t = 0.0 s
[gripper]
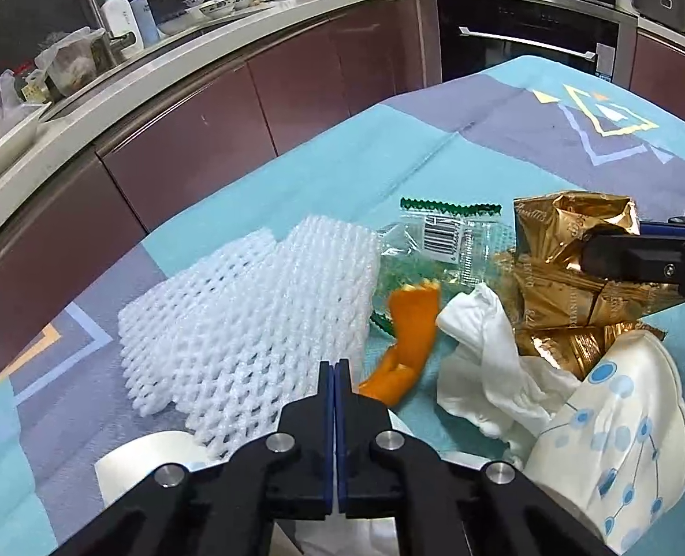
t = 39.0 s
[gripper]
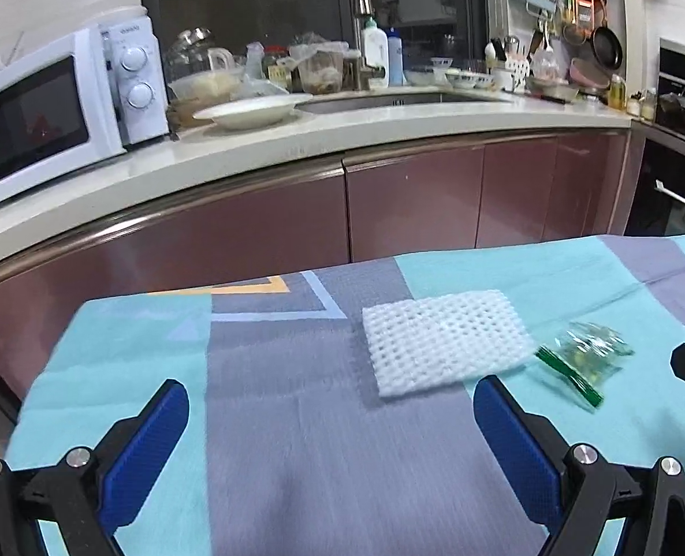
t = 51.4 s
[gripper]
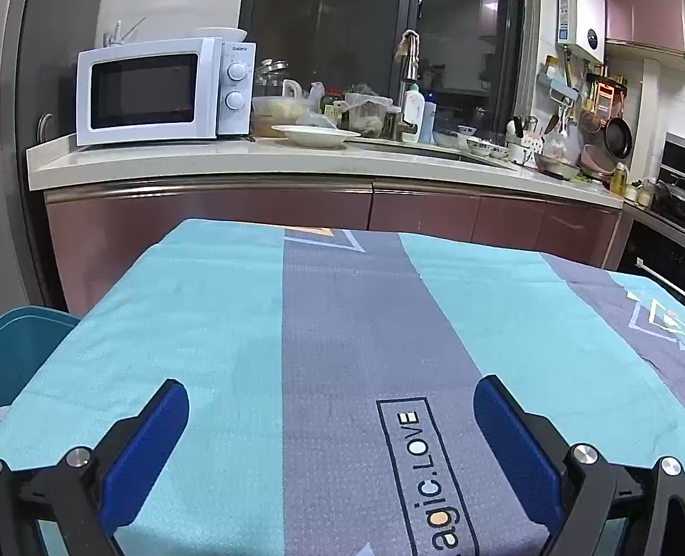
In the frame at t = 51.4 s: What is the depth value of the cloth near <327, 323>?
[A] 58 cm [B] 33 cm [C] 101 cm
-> [B] 33 cm
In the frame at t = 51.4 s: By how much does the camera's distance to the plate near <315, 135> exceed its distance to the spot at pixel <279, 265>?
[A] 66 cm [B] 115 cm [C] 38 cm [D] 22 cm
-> [C] 38 cm
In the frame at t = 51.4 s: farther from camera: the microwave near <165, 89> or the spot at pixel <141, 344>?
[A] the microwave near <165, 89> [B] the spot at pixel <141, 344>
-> [A] the microwave near <165, 89>
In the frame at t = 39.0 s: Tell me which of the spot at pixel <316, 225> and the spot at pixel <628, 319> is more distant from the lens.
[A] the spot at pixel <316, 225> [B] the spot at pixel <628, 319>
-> [A] the spot at pixel <316, 225>
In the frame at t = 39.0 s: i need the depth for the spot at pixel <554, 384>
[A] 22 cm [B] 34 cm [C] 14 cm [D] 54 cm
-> [A] 22 cm
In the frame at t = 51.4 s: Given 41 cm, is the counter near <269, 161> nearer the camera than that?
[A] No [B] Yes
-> [A] No
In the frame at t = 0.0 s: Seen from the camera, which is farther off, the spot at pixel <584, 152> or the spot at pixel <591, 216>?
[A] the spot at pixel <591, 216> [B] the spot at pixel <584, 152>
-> [B] the spot at pixel <584, 152>
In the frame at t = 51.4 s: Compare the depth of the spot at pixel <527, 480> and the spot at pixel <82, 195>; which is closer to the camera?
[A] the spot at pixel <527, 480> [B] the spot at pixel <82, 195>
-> [A] the spot at pixel <527, 480>
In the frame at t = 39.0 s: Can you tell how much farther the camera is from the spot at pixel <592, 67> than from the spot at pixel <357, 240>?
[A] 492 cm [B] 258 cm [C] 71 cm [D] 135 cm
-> [C] 71 cm
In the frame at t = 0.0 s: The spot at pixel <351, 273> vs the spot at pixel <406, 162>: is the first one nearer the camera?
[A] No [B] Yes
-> [B] Yes
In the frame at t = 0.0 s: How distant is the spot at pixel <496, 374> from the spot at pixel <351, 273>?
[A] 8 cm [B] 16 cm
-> [A] 8 cm
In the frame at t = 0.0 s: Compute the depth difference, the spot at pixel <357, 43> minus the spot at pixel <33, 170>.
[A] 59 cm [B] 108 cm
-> [A] 59 cm
